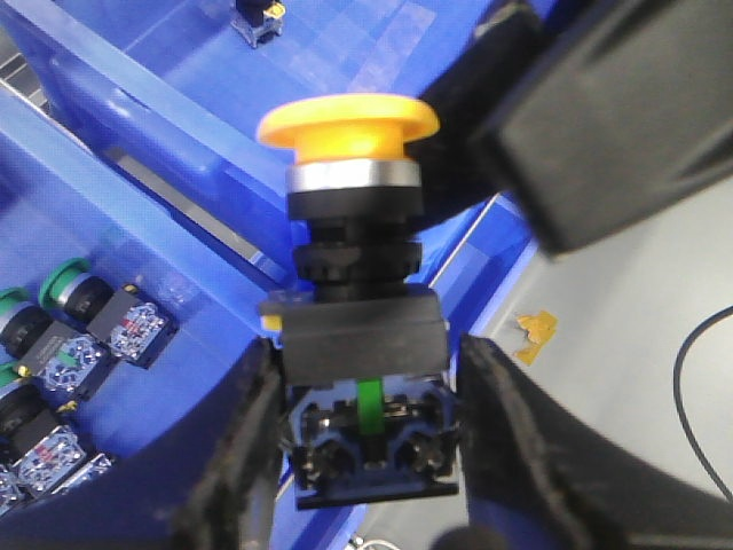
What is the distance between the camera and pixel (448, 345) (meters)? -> 0.111m
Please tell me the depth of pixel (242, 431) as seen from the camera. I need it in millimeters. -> 79mm
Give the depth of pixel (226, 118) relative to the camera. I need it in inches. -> 17.8in
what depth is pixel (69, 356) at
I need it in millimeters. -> 337mm
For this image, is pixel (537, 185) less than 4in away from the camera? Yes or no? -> yes
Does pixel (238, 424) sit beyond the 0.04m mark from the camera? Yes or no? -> yes
